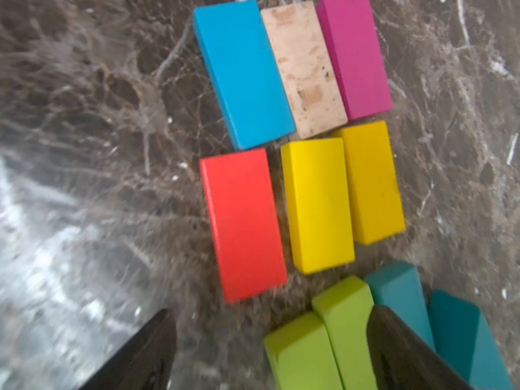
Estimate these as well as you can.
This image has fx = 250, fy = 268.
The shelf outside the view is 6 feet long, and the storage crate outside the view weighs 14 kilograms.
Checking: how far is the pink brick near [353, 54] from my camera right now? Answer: 5.2 inches
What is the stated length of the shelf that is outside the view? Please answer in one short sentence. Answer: The shelf is stated to be 6 feet long.
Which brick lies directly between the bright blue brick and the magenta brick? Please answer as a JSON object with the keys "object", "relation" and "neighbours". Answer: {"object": "bare wood brick", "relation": "between", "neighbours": ["bright blue brick", "magenta brick"]}
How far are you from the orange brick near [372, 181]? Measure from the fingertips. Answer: 3.3 inches
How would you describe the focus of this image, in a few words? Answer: Slightly soft, with blurred gripper fingers
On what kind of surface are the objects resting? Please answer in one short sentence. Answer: They are resting on a dark, glossy surface with a veined, marble-like pattern.
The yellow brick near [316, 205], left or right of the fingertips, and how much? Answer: right by 0.8 inches
